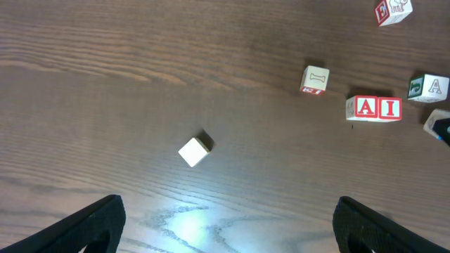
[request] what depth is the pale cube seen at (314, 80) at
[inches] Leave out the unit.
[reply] 12.3
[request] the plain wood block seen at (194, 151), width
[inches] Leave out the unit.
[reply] 1.3
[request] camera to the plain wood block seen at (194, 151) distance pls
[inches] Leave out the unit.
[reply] 12.6
